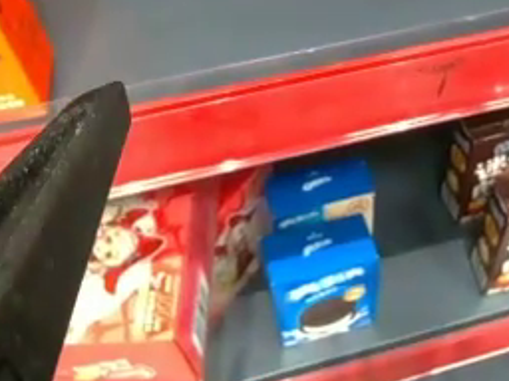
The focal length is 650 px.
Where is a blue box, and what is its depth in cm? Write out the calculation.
Position in the image: (321, 258)
Edge pixels: (270, 291), (379, 267)
Apparent size = √((379 − 270)² + (291 − 267)²) = 112 px
Physical size ≈ 9.7 cm
Depth = focal length × physical size / apparent size = 650 × 9.7 / 112 = 56.3 cm
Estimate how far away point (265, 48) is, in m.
0.305
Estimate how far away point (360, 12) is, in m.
0.321
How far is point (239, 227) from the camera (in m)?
0.605
